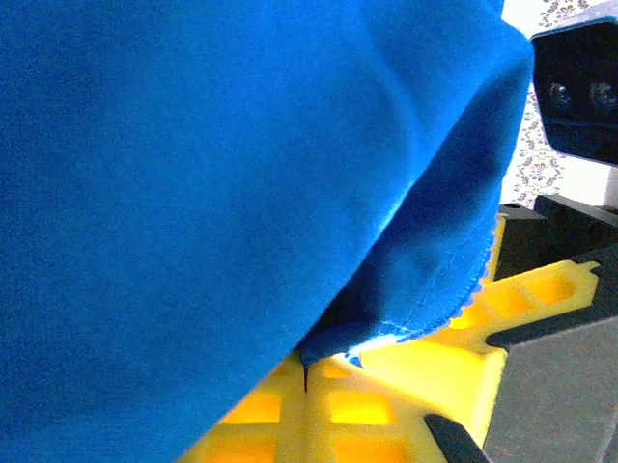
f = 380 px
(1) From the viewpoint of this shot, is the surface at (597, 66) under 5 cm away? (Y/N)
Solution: N
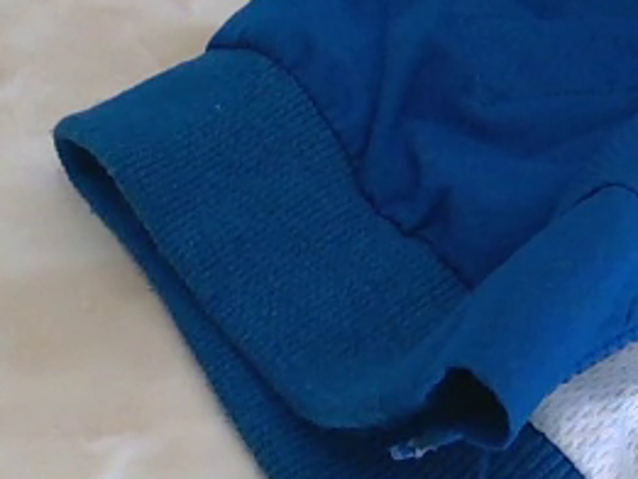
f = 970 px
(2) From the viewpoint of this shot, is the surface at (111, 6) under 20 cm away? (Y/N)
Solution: N
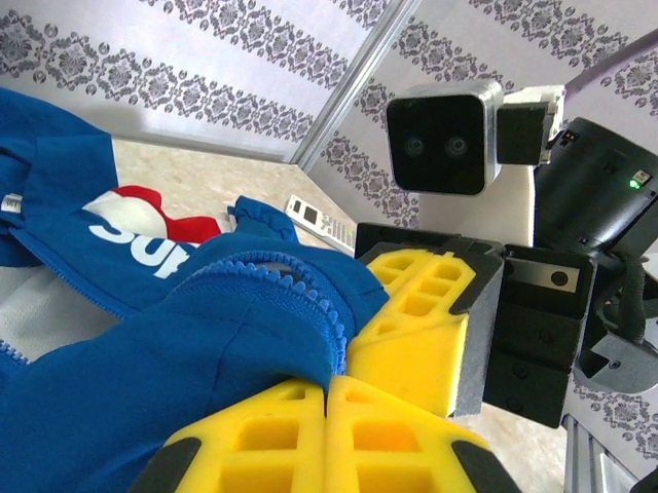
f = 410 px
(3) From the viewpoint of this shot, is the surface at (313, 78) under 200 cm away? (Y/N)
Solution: Y
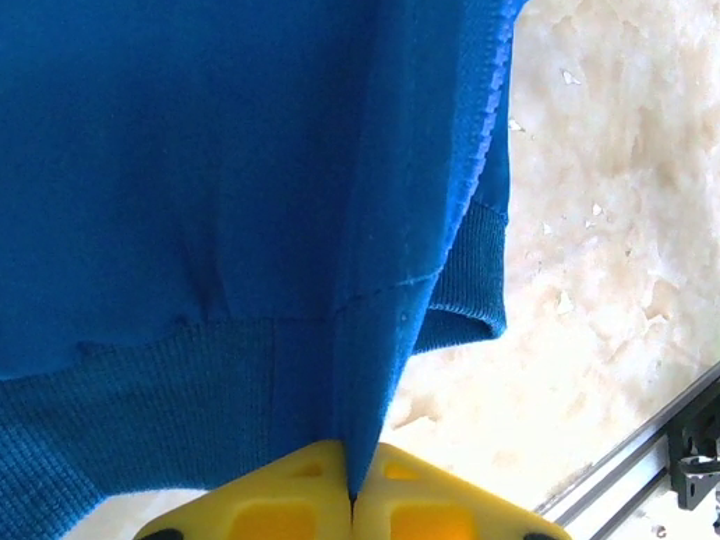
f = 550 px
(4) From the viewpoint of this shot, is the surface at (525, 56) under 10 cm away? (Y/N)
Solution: N
